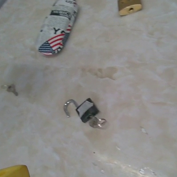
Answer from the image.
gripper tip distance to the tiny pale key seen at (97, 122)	184 mm
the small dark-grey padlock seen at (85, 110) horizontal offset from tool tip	45 mm left
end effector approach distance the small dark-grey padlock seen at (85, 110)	182 mm
